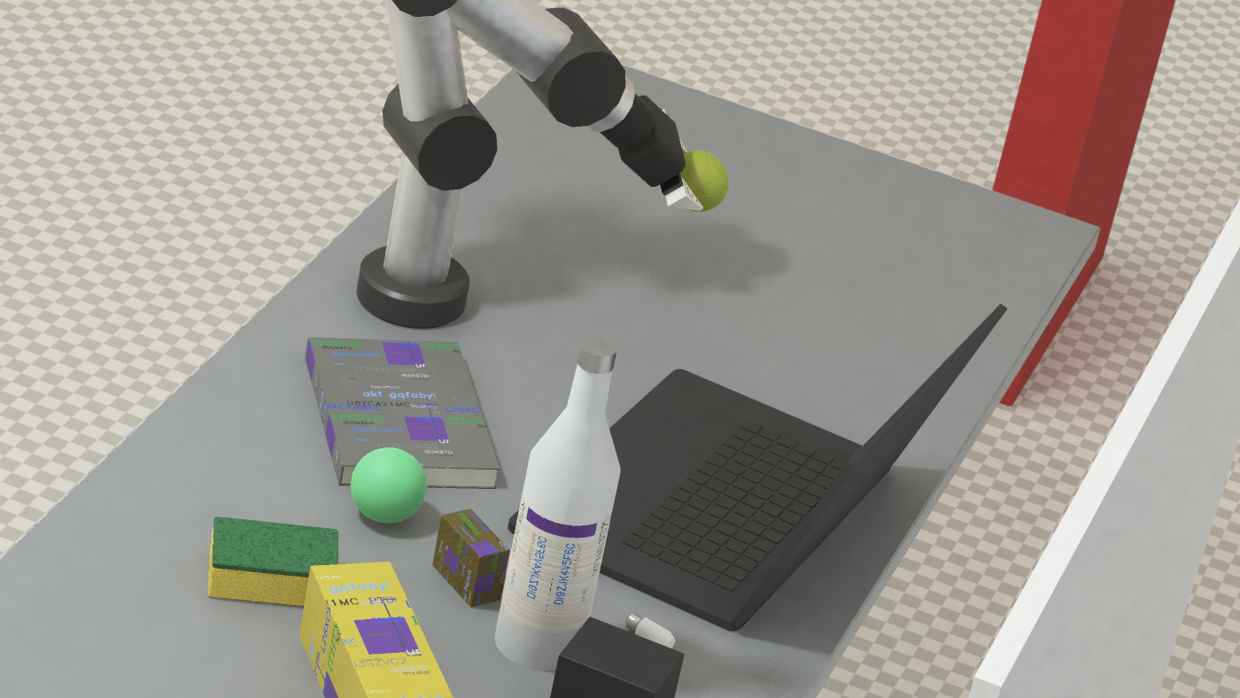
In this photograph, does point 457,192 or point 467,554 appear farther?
point 457,192

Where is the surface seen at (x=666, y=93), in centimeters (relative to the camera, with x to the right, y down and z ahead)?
(5.1, -28.1, 402.9)

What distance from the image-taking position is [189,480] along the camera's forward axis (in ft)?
10.62

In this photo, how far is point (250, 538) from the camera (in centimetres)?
311.4

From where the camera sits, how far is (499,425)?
11.155ft

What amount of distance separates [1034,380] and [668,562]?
6.177 feet

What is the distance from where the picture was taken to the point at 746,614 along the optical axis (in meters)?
3.17

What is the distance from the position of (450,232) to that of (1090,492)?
0.91 meters

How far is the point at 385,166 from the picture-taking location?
522.8 centimetres

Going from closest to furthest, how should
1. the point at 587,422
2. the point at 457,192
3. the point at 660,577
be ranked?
the point at 587,422 < the point at 660,577 < the point at 457,192

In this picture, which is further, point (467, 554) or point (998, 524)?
point (998, 524)

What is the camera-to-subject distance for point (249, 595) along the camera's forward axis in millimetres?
3095

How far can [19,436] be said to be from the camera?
449.5 centimetres

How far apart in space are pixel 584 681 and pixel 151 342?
6.095ft

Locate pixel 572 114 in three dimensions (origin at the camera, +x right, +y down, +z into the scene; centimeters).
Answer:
(-4.5, -22.0, 344.6)

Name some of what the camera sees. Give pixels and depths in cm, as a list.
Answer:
- plug (649, 630): 314.0 cm
- book (401, 407): 335.5 cm

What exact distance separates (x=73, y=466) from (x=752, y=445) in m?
1.30

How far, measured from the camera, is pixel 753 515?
332.4cm
